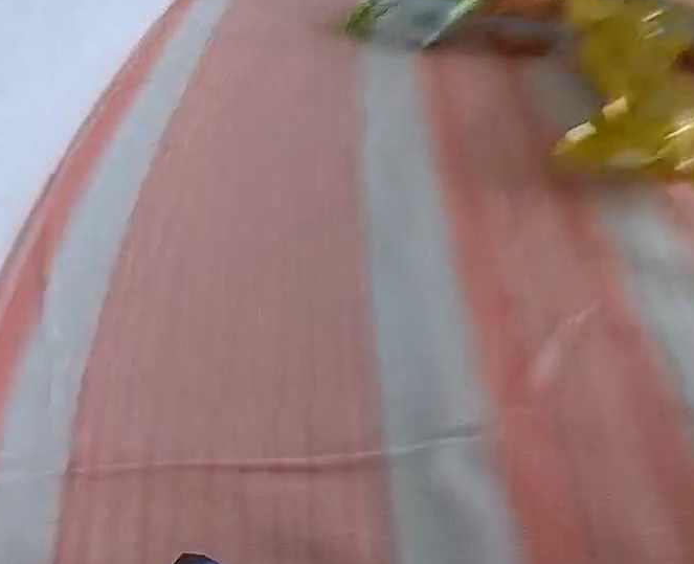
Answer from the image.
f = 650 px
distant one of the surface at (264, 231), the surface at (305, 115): the surface at (305, 115)
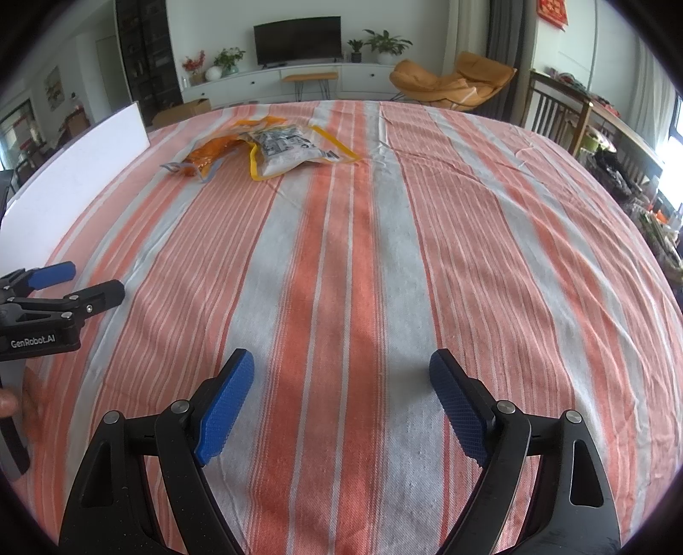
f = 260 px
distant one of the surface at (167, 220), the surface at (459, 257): the surface at (167, 220)
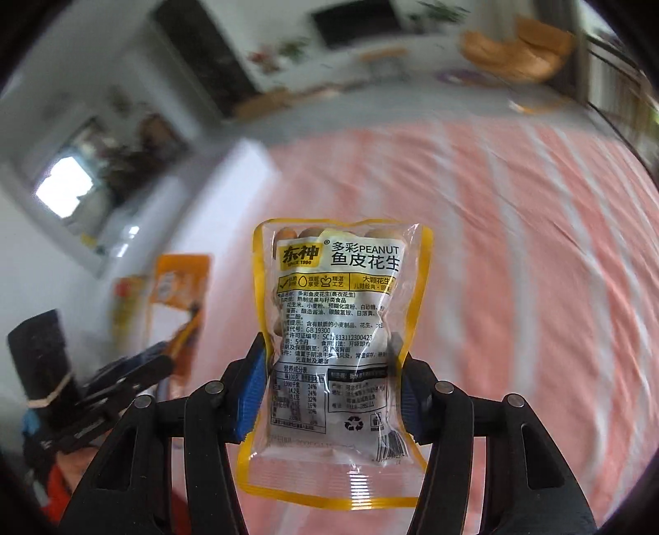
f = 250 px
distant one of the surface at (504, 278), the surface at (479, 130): the surface at (479, 130)
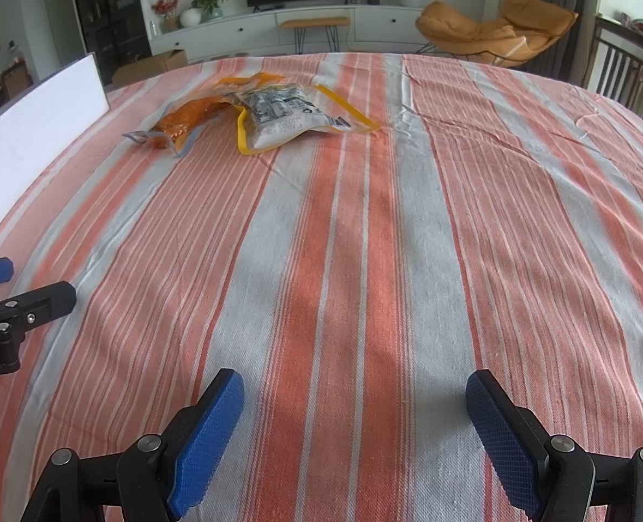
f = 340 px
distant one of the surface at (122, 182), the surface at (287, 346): the surface at (122, 182)
